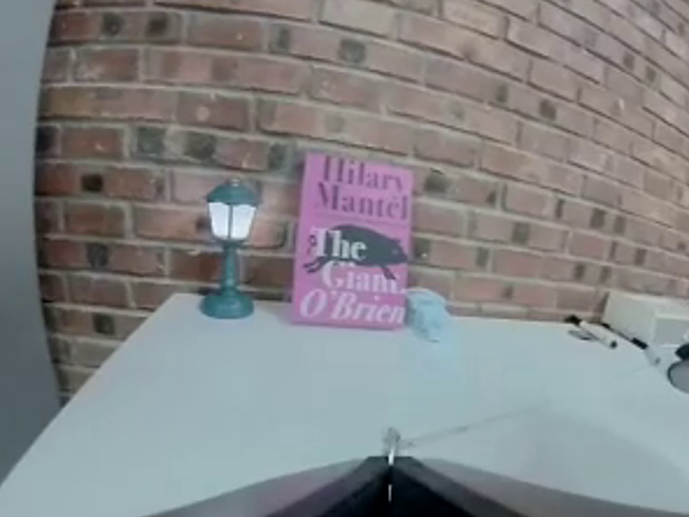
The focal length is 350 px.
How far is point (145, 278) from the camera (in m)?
0.485
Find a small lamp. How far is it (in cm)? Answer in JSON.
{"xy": [231, 203], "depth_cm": 41.0}
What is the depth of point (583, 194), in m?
0.635
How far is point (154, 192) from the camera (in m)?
0.453
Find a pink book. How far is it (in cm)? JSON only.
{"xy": [354, 206], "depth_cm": 48.6}
